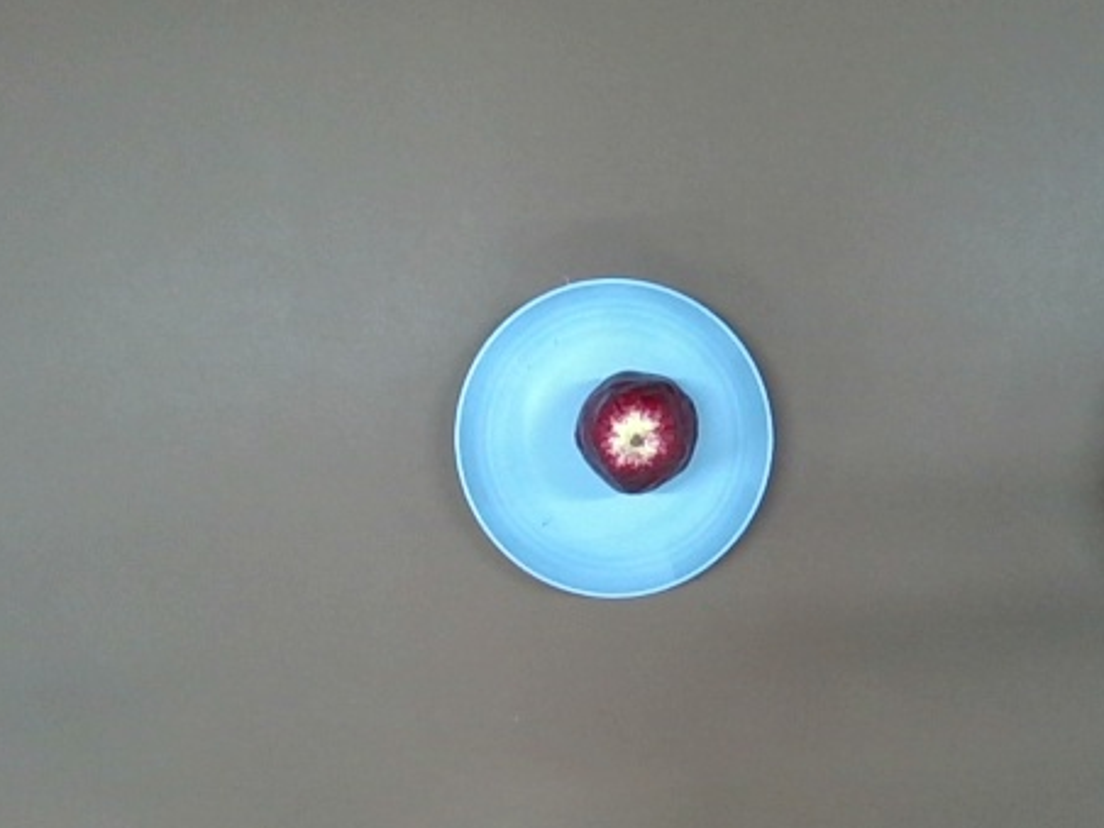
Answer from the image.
Do you know how wide the blue plate is? Best guess: 0.199 meters.
Jaw opening for the apple? 0.069 meters or so.
Which is closer to the camera if you compare the apple and the blue plate? The apple is in front.
